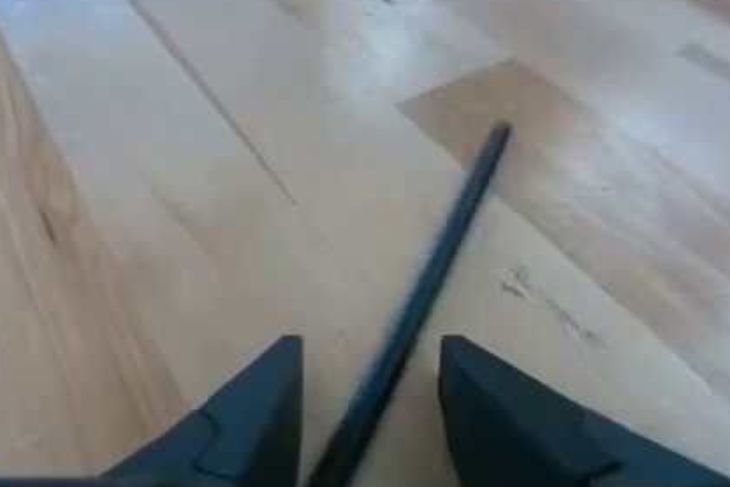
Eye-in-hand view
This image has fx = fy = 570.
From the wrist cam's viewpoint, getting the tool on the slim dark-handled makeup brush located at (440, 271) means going up.
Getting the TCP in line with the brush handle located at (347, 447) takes 6 mm to the left and 12 mm down.
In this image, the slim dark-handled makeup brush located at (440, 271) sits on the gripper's right.
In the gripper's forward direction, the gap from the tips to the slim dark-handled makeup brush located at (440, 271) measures 23 mm.
